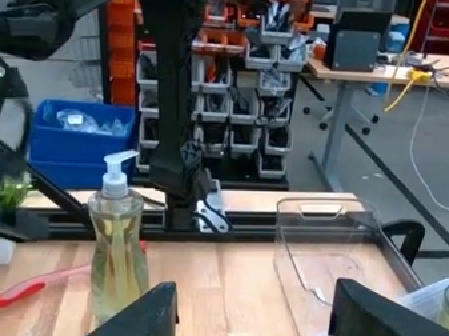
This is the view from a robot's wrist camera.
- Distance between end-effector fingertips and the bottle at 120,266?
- 43.3 cm
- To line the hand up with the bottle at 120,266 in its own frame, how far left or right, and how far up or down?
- 12.1 cm to the left, then 17.6 cm down
